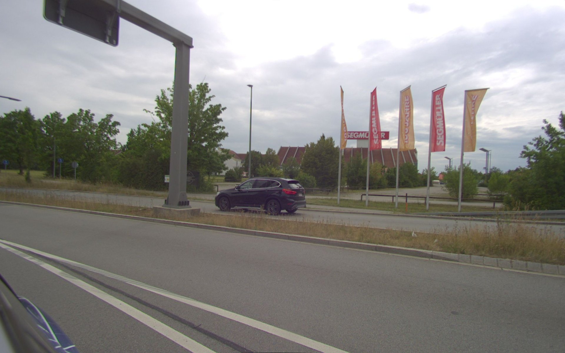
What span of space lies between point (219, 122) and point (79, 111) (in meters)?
19.0

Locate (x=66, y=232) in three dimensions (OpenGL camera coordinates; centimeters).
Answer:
(-598, -155, -829)

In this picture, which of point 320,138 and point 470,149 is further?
point 320,138

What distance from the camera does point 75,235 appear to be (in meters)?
7.73

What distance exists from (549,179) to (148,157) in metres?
30.9

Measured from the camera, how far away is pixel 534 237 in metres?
5.29

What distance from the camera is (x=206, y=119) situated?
26518 millimetres

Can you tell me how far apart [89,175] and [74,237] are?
31381mm

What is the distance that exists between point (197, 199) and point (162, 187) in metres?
7.93

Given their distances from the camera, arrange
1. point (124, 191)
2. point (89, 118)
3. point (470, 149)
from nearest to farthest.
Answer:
point (470, 149) → point (124, 191) → point (89, 118)

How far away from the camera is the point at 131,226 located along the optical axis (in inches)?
362

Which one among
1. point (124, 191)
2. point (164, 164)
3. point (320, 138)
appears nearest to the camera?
point (124, 191)

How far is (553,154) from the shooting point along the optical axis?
19888mm

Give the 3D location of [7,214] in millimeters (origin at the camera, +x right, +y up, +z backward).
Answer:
(-11496, -1630, -12466)

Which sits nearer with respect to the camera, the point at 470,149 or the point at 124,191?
the point at 470,149

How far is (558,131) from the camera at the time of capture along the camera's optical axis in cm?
2186

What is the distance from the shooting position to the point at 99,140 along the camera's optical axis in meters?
34.9

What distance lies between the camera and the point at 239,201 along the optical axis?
42.8 ft

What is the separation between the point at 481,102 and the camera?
18366 mm

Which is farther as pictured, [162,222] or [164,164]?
[164,164]

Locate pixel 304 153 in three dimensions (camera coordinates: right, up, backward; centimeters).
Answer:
(415, 333, -4655)

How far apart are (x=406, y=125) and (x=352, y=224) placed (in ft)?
41.9

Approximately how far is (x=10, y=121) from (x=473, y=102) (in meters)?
67.6
